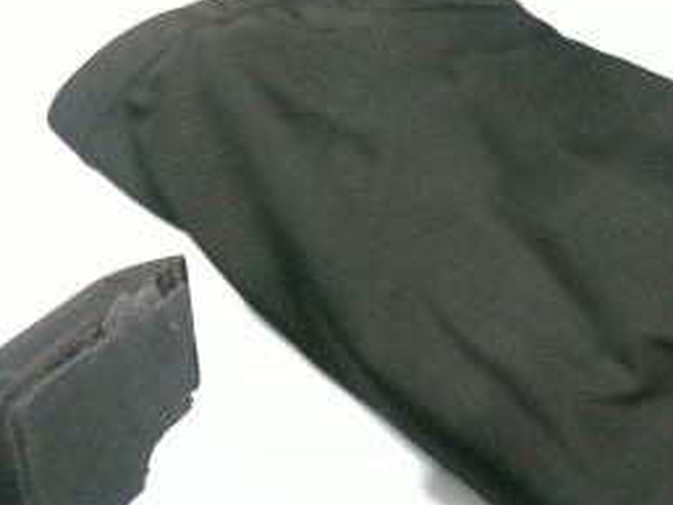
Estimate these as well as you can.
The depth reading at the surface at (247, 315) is 8.0 in.
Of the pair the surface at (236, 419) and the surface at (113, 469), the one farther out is the surface at (236, 419).
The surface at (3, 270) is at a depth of 8.7 in.
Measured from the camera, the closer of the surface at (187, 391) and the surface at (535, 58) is the surface at (187, 391).
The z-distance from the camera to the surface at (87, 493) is 2.8 in.
